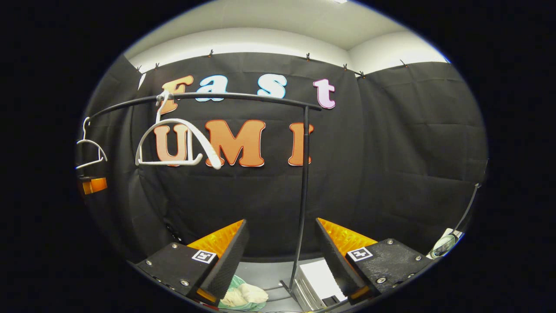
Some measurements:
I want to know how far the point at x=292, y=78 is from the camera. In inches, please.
Somewhere near 32.7 inches.
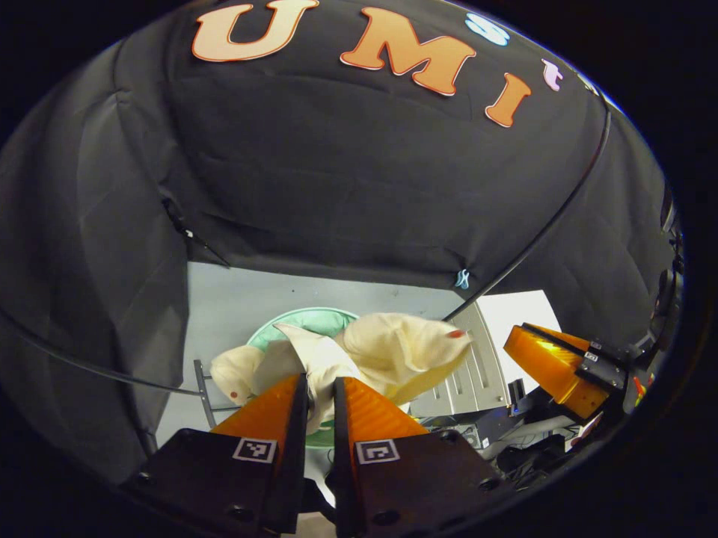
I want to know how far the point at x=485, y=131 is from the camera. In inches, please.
Somewhere near 21.3 inches.
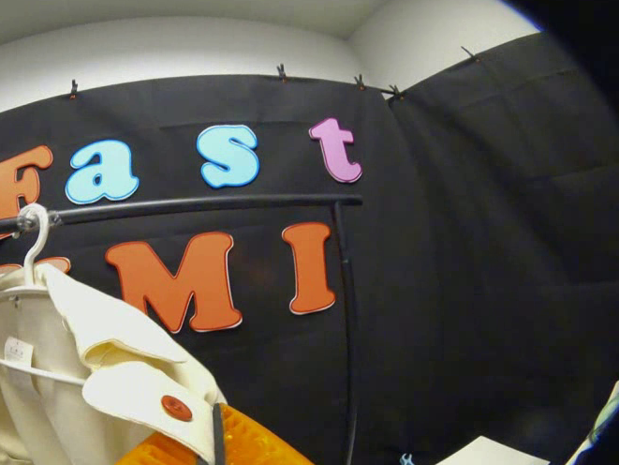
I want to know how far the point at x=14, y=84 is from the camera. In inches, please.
Somewhere near 24.6 inches.
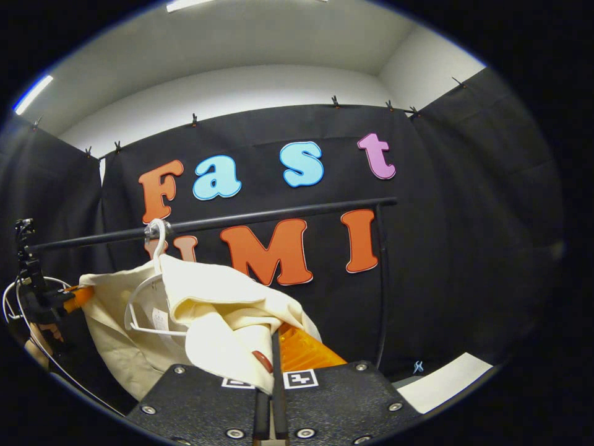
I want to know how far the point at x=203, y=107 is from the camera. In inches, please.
Somewhere near 36.3 inches.
